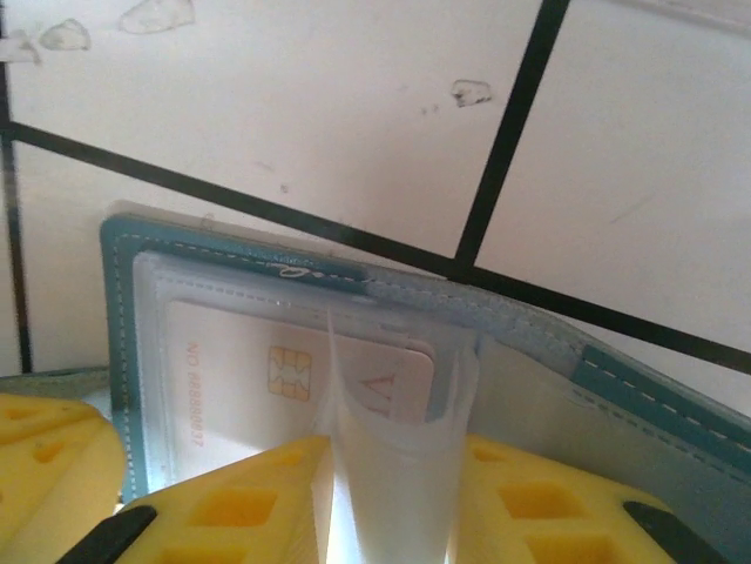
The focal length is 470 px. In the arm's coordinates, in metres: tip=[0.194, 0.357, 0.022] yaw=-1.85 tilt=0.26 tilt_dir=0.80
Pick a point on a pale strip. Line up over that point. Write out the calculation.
Pale strip: at (399, 529)
Going straight down, the gripper lands at: (385, 457)
Offset right in the picture ≈ 0.002 m
Offset up in the picture ≈ -0.018 m
Picture right, in the arm's axes = (cos(yaw), sin(yaw)) = (cos(-1.85), sin(-1.85)) = (-0.276, -0.961)
Picture up, in the arm's axes = (-sin(yaw), cos(yaw)) = (0.961, -0.276)
Move = offset right × picture right + offset up × picture up = 0.002 × (-0.276, -0.961) + (-0.018) × (0.961, -0.276) = (-0.018, 0.003) m
Target = tip + move = (0.194, 0.357) + (-0.018, 0.003) = (0.176, 0.360) m
Length of the move = √((-0.018)² + 0.003²) = 0.018 m
Lined up before moving (within 0.02 m)? 0.018 < 0.02, so yes
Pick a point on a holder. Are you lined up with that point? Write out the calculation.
Holder: at (123, 353)
Going straight down, the gripper lands at: (385, 457)
Offset right in the picture ≈ -0.064 m
Offset up in the picture ≈ 0.015 m
Picture right, in the arm's axes = (cos(yaw), sin(yaw)) = (cos(-1.85), sin(-1.85)) = (-0.276, -0.961)
Picture up, in the arm's axes = (-sin(yaw), cos(yaw)) = (0.961, -0.276)
Move = offset right × picture right + offset up × picture up = -0.064 × (-0.276, -0.961) + 0.015 × (0.961, -0.276) = (0.032, 0.057) m
Target = tip + move = (0.194, 0.357) + (0.032, 0.057) = (0.226, 0.414) m
Length of the move = √(0.032² + 0.057²) = 0.065 m
Lined up (within 0.02 m)? 0.065 ≥ 0.02, so no
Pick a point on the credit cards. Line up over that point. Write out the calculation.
Credit cards: at (235, 364)
Going straight down, the gripper lands at: (385, 457)
Offset right in the picture ≈ -0.034 m
Offset up in the picture ≈ 0.015 m
Picture right, in the arm's axes = (cos(yaw), sin(yaw)) = (cos(-1.85), sin(-1.85)) = (-0.276, -0.961)
Picture up, in the arm's axes = (-sin(yaw), cos(yaw)) = (0.961, -0.276)
Move = offset right × picture right + offset up × picture up = -0.034 × (-0.276, -0.961) + 0.015 × (0.961, -0.276) = (0.024, 0.029) m
Target = tip + move = (0.194, 0.357) + (0.024, 0.029) = (0.218, 0.386) m
Length of the move = √(0.024² + 0.029²) = 0.038 m
Lined up before moving (within 0.02 m)? 0.038 ≥ 0.02, so no
